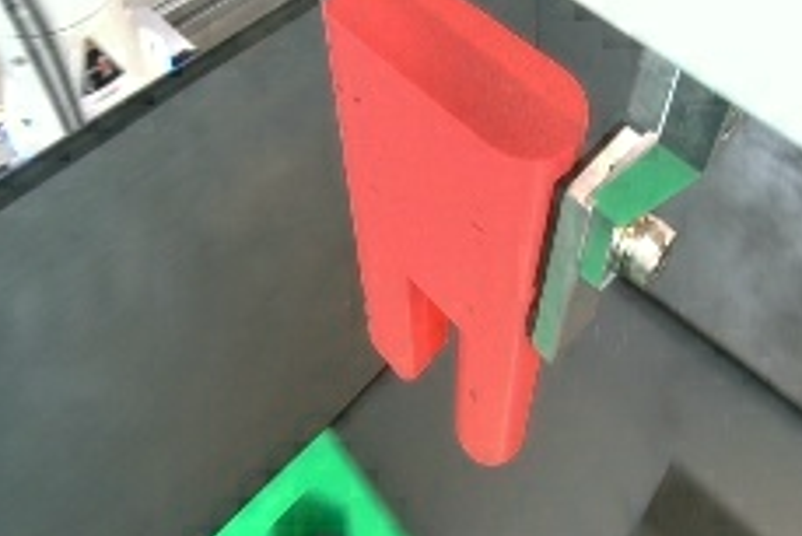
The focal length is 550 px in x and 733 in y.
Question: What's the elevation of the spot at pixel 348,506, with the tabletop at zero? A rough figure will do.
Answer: 50 millimeters.

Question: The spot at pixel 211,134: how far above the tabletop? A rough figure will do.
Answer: 146 millimeters.

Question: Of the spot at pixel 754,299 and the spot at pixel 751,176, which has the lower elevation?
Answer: The spot at pixel 754,299.

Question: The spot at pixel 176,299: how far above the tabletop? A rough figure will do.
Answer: 101 millimeters.

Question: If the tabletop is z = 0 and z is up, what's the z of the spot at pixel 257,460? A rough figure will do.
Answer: 23 millimeters.

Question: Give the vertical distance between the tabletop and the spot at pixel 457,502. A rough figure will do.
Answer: 0 millimeters.

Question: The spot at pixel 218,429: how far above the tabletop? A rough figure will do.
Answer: 47 millimeters.

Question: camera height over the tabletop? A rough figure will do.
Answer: 371 millimeters.

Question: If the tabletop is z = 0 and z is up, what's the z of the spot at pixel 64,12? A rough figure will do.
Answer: 162 millimeters.

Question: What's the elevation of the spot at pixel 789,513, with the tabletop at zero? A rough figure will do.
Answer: 0 millimeters.

